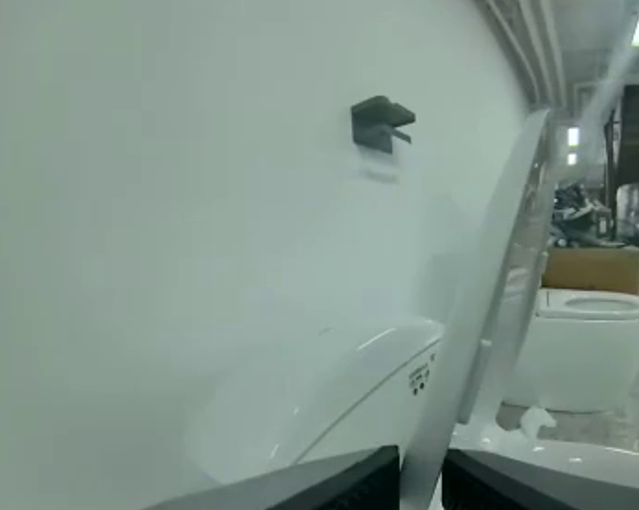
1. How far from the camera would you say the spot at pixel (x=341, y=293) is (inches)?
approximately 26.2 in
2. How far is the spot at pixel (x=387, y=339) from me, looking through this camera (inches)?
approximately 12.5 in
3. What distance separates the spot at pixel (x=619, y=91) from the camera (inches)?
approximately 85.7 in
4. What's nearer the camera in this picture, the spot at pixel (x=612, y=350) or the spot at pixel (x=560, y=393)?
the spot at pixel (x=612, y=350)
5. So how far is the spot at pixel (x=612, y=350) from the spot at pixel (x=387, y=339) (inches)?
approximately 38.0 in
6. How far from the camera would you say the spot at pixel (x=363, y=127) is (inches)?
approximately 28.3 in
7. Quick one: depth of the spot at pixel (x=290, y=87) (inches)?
approximately 24.1 in
